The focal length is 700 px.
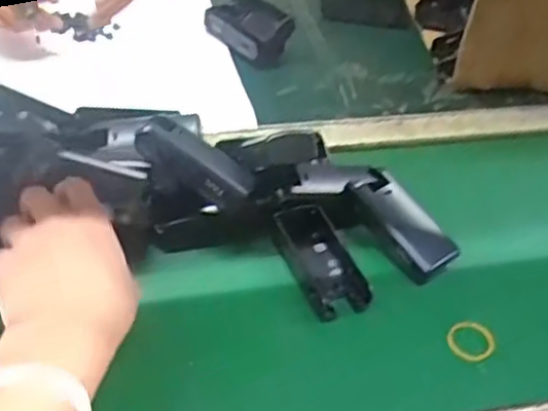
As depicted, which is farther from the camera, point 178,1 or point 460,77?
point 178,1

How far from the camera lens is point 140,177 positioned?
1.787 feet

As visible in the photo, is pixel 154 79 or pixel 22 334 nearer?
pixel 22 334

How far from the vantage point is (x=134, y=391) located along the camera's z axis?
1.822 ft

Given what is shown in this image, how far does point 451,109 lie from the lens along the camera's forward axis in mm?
769

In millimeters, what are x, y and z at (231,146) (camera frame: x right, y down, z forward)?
(-39, -54, 642)

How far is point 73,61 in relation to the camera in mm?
754

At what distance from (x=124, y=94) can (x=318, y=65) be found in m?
0.23

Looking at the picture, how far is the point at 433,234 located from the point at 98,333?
0.32 meters

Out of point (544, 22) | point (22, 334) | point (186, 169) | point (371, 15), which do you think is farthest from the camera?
point (371, 15)

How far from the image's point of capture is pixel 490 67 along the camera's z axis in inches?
30.67

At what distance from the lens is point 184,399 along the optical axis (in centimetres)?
56.5

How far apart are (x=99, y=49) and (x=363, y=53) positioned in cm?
30.6

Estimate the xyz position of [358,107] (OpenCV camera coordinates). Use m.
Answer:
(0.090, -0.105, 0.756)

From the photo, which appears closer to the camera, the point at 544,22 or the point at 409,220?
the point at 409,220

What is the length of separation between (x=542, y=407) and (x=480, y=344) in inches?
2.55

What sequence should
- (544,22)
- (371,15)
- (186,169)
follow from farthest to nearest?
1. (371,15)
2. (544,22)
3. (186,169)

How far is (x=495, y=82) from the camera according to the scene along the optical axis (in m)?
0.79

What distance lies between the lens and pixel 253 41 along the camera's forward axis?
0.79 meters

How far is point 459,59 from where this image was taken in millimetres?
779

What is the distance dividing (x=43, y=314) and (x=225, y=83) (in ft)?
1.47

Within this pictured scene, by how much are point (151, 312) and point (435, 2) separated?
1.919 feet

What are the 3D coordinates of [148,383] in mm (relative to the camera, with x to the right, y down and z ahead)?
(-103, 146, 560)
